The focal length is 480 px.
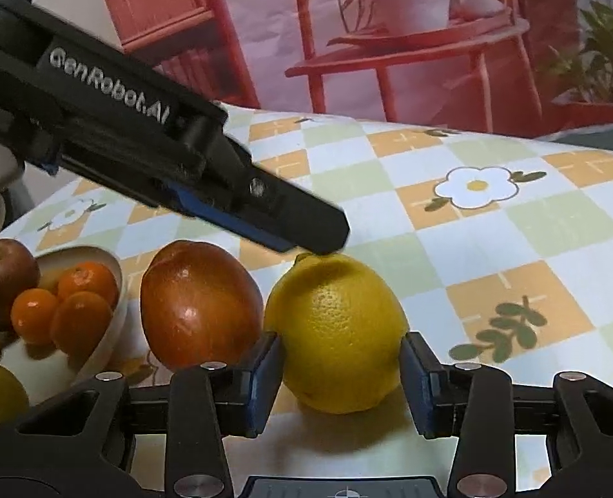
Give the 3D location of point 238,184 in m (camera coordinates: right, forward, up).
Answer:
(-0.020, 0.141, 0.019)

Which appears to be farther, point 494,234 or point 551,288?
point 494,234

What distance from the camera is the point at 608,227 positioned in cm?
23.1

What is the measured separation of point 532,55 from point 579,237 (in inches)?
28.40

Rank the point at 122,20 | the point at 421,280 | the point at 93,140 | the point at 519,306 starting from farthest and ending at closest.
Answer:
the point at 122,20, the point at 421,280, the point at 519,306, the point at 93,140

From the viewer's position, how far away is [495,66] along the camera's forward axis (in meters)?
0.806

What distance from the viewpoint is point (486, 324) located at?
0.678ft

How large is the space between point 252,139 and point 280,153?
0.221 ft

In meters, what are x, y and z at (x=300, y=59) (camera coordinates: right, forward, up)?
(-0.014, 0.810, 0.335)

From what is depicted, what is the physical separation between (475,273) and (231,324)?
4.88 inches

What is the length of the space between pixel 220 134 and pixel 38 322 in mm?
215

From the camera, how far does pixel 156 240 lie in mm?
362

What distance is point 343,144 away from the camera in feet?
1.348

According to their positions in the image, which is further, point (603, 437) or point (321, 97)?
point (321, 97)

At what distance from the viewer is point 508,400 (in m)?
0.080

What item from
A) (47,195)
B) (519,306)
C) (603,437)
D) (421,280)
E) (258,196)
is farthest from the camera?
(47,195)

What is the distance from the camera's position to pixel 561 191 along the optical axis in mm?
269

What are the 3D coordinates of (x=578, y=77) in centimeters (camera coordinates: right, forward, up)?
(54.1, 80.9, 34.4)

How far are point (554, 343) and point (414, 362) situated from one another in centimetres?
10.3

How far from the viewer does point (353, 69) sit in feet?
2.695

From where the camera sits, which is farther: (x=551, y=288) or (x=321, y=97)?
(x=321, y=97)

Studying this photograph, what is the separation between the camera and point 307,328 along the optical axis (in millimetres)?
143

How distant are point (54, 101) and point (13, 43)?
0.062 ft
